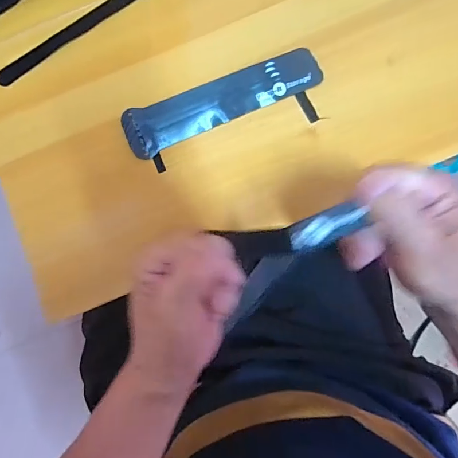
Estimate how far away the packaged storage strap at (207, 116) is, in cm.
39.2
